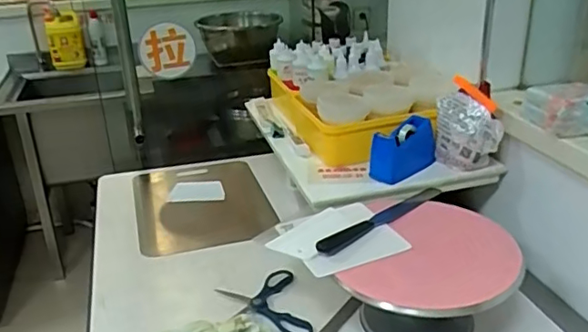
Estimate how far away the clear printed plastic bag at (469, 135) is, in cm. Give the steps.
Endpoints: (464, 93), (464, 170)
Real size ≈ 14.3 cm
Apparent size = 170 - 93 = 77 px
Focal length ≈ 570 px
Distance from the camera = focal length × real size / apparent size = 570 × 14.3 / 77 = 105.9 cm
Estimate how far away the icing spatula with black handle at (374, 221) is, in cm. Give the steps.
Endpoints: (318, 252), (440, 190)
Real size ≈ 23.4 cm
Apparent size = √((440 - 318)² + (252 - 190)²) = 137 px
Distance from the camera = focal length × real size / apparent size = 570 × 23.4 / 137 = 97.4 cm
